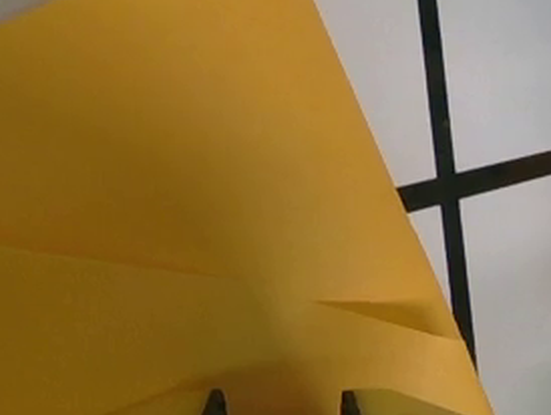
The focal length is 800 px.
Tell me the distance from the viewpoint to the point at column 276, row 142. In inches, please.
It's about 3.9 in away.
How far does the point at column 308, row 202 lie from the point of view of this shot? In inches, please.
About 4.0 in.
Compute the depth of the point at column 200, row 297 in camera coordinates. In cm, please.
The point at column 200, row 297 sits about 9.4 cm away.
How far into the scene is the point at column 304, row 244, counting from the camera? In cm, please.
Close to 10.2 cm.
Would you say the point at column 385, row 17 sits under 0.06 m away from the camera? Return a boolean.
False
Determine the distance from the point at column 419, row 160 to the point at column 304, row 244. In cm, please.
That's roughly 2.5 cm.
